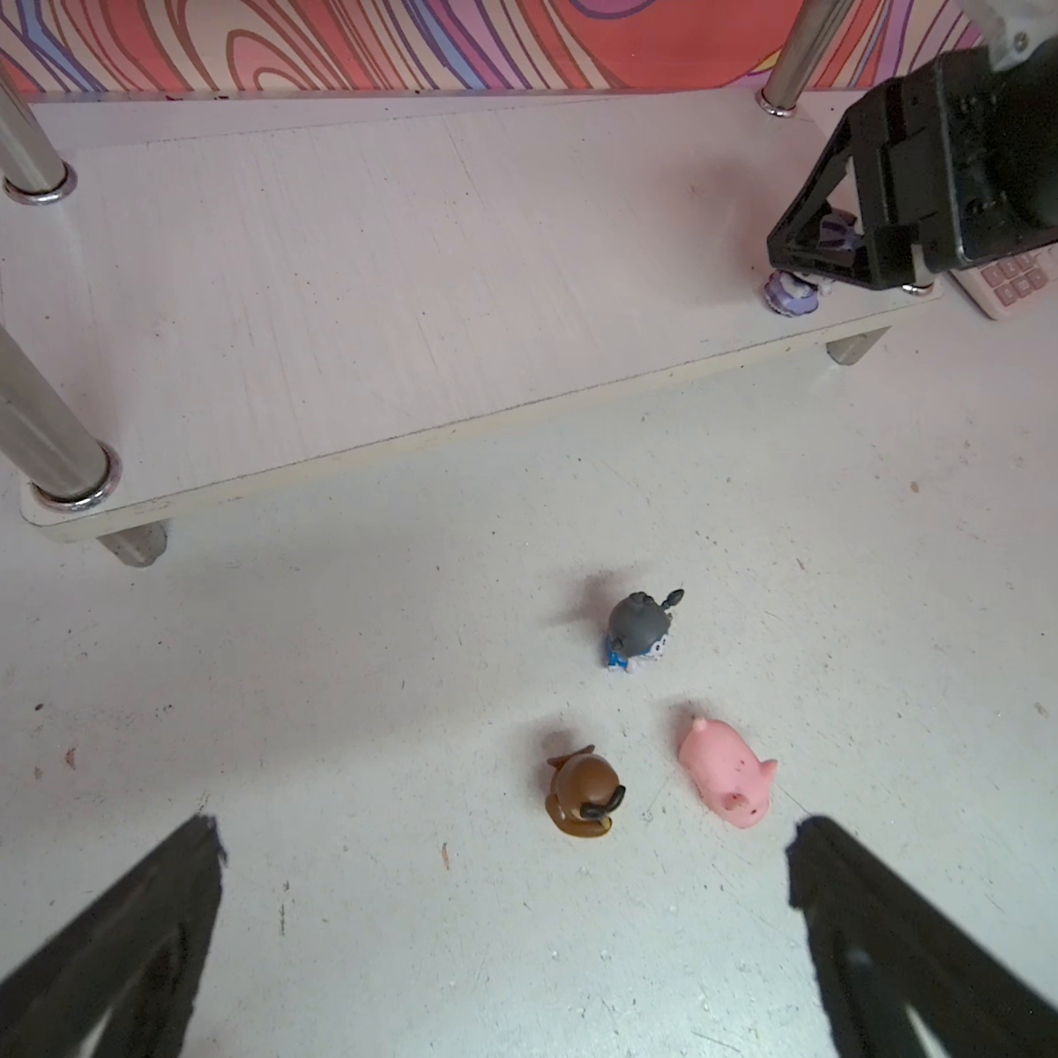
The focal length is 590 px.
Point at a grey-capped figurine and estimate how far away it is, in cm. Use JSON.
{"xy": [638, 622], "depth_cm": 27.4}
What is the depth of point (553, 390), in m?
0.287
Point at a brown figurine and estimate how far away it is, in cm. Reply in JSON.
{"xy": [585, 791], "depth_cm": 24.0}
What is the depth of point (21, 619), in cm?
26.9
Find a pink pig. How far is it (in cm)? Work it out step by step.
Position in the image: (733, 780)
Opposite edges: (704, 800), (746, 744)
Span in the image = √((746 − 704)² + (800 − 744)²) = 70 px
Actual span ≈ 3.1 cm
Distance = focal length × actual span ÷ span in the image = 590 × 3.1 ÷ 70 = 26.1 cm
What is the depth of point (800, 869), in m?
0.094
